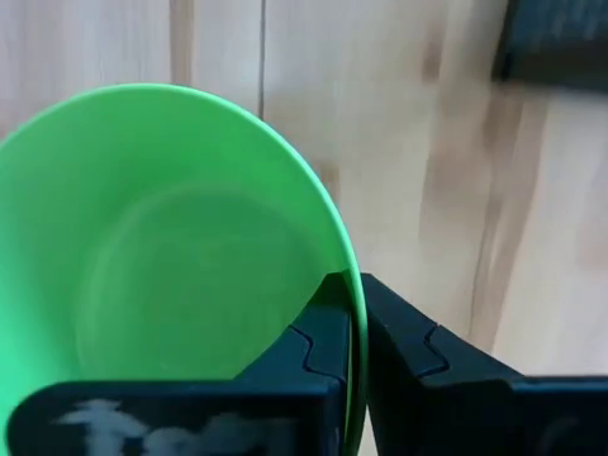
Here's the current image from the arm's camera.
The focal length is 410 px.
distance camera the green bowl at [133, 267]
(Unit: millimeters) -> Approximately 144 mm
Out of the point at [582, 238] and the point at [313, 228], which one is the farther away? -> The point at [582, 238]
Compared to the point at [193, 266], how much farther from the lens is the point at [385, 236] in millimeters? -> Approximately 81 mm
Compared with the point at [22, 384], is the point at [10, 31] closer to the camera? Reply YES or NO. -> NO
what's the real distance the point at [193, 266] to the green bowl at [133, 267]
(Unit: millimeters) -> Approximately 21 mm
